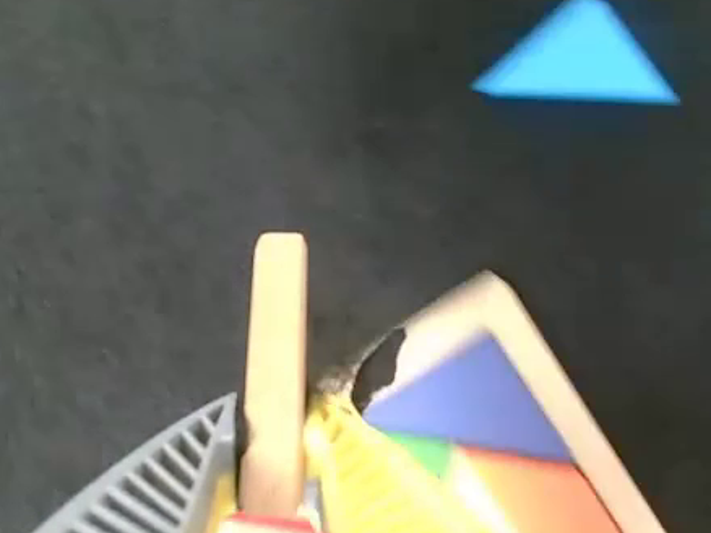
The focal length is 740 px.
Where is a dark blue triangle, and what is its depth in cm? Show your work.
Location: (474, 402)
Opposite edges: (467, 444), (485, 336)
Apparent size = √((485 - 467)² + (444 - 336)²) = 109 px
Actual size ≈ 3.1 cm
Distance = focal length × actual size / apparent size = 740 × 3.1 / 109 = 21.0 cm
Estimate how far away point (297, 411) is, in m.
0.12
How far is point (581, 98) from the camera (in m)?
0.18
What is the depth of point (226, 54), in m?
0.18
